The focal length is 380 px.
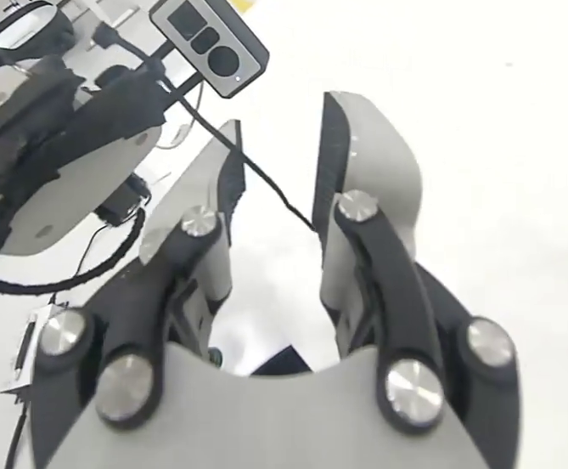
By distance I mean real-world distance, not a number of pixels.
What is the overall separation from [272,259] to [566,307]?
0.909ft

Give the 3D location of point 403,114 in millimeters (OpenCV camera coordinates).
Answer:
(156, -157, 472)

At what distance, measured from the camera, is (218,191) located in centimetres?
10.2

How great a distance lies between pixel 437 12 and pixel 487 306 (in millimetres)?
418

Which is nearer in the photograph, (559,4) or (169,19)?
(169,19)

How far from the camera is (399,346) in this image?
7.1 cm

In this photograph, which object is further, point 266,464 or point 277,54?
point 277,54

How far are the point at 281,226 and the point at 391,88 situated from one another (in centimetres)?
24.1

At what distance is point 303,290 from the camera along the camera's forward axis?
0.446 meters

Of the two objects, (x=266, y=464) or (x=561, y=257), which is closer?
(x=266, y=464)

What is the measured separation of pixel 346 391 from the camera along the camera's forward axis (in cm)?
6.8

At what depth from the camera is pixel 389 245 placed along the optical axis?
0.280ft

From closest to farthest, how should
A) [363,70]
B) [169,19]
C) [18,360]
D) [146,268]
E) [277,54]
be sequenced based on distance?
[146,268]
[169,19]
[363,70]
[277,54]
[18,360]

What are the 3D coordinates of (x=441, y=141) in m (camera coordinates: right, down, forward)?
(0.187, -0.112, 0.440)

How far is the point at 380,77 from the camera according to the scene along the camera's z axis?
1.669 ft

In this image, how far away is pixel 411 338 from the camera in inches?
2.83

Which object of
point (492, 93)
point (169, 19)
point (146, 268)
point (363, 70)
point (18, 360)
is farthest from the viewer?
point (18, 360)

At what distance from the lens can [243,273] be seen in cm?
48.0

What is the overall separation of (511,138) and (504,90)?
0.069 meters

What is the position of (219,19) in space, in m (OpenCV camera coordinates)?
(-0.035, -0.114, 0.178)

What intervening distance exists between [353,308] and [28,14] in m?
3.257

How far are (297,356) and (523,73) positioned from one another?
1.348ft

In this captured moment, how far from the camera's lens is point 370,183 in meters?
0.102
